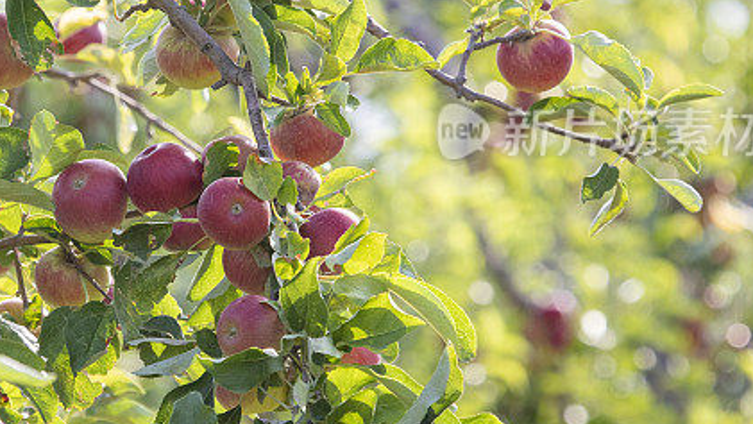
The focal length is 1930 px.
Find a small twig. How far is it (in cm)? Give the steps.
Location: (124, 101)
Endpoints: (50, 68), (201, 147)
Apparent span = sqrt((201 - 50)**2 + (147 - 68)**2) = 170 px
Real span ~ 16.5 cm
Distance from the camera = focal length * real span / apparent span = 1930 * 16.5 / 170 = 187.3 cm
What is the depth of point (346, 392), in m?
1.43
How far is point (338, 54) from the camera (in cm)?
149.9
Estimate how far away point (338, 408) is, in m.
1.42
